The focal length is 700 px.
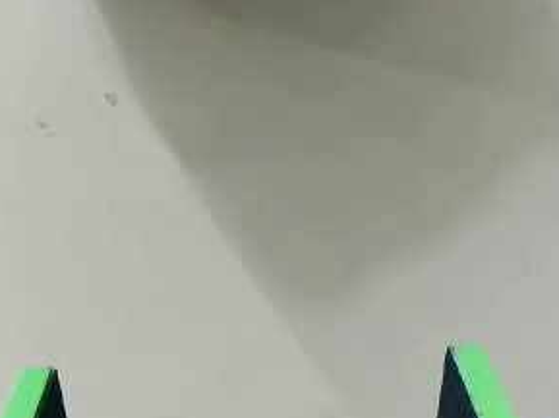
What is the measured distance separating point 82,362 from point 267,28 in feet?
0.892

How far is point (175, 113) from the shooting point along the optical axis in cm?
49.2

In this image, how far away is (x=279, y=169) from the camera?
0.473 metres

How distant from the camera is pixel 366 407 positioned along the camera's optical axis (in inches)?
16.96

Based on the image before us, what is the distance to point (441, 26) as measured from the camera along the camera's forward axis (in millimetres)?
480

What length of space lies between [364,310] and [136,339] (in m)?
0.152

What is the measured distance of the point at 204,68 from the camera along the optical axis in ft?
1.628

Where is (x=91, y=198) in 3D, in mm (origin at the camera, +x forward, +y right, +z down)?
(485, -133, -7)

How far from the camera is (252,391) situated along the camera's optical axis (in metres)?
0.442

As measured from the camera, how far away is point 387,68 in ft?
1.570

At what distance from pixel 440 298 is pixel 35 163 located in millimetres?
304

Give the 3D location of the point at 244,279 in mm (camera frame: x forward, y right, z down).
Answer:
(459, -22, 47)

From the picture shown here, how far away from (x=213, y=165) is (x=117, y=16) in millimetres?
148

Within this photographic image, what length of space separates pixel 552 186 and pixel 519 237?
0.041 metres

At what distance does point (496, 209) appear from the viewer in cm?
44.8

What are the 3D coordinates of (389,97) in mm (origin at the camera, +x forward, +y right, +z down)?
(474, 77, -75)

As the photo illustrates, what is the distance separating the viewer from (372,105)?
0.474m

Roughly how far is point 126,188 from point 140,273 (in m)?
0.062

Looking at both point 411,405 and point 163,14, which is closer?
point 411,405
